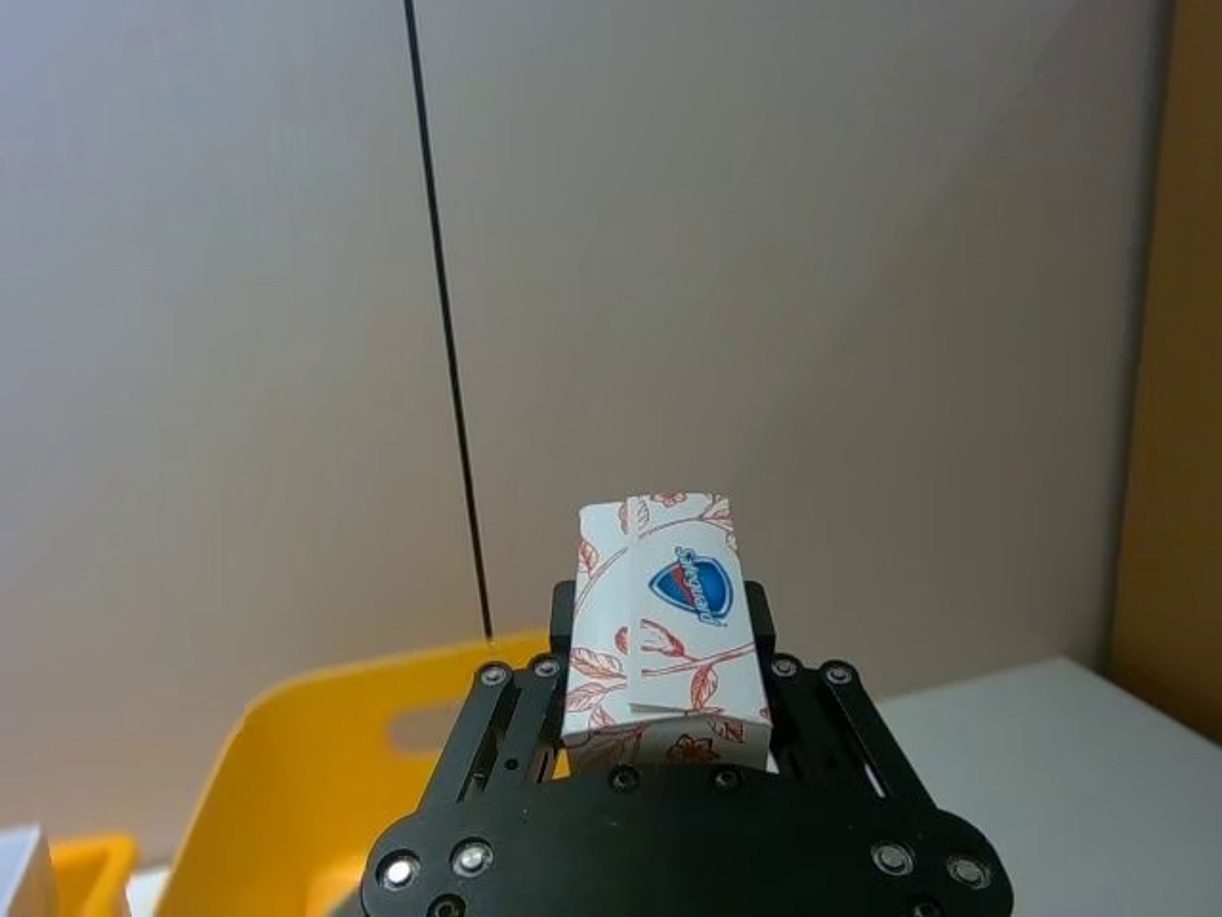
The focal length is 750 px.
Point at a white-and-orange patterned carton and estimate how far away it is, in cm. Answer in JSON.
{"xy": [663, 663], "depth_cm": 13.6}
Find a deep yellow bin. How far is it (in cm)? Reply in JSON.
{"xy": [329, 759], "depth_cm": 39.4}
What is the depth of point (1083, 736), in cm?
48.1
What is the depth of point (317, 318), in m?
0.382
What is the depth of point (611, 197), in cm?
40.3
